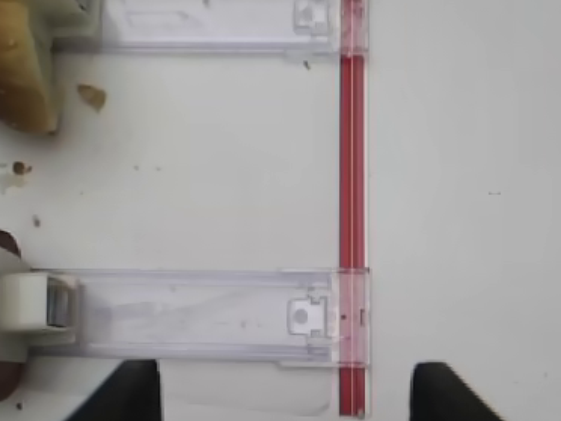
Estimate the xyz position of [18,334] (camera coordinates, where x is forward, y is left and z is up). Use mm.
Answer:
(267, 94, -45)

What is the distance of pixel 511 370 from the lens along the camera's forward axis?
283 millimetres

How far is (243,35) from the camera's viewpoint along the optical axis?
1.048 ft

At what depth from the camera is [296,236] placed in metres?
0.299

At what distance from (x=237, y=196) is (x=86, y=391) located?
0.097 m

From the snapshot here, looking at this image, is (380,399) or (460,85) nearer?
(380,399)

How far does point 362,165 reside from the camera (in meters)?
0.304

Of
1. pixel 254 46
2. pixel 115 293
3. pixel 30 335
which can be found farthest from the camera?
pixel 254 46

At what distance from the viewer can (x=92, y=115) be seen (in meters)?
0.315

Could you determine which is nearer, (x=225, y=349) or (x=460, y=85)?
(x=225, y=349)

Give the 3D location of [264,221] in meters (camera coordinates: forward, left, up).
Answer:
(0.301, 0.006, -0.004)

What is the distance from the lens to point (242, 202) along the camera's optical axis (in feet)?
0.994

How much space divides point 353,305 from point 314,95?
0.090m

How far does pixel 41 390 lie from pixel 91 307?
3.7cm

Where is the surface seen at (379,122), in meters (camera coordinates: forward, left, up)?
(0.308, -0.041, 0.037)

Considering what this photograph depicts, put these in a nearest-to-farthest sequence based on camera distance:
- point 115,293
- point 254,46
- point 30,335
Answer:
point 30,335
point 115,293
point 254,46

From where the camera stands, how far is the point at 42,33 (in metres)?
0.292

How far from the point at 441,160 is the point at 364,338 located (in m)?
0.080

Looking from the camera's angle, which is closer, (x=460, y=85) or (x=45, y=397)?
(x=45, y=397)

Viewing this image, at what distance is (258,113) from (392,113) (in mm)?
57

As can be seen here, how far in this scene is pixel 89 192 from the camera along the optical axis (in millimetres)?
307

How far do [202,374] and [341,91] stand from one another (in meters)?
0.130

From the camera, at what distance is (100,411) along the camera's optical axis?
0.319 feet
